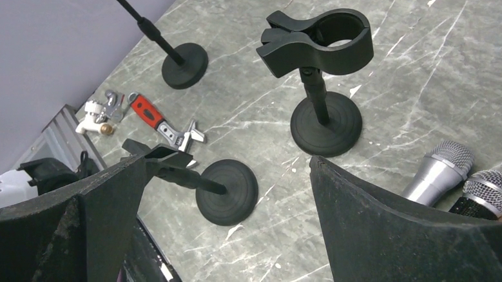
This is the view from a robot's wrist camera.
quick check: the microphone seen at (x=447, y=163) left or right of the tool tip
That's right.
How far are the pincers' tips from the small stand seen at (x=297, y=40) in cm? A rough figure will do.
I'd put it at 15 centimetres.
What's the along-axis gap between the gripper tips and the microphone seen at (x=447, y=163) in cm? A rough figure will do.
Approx. 10 centimetres.
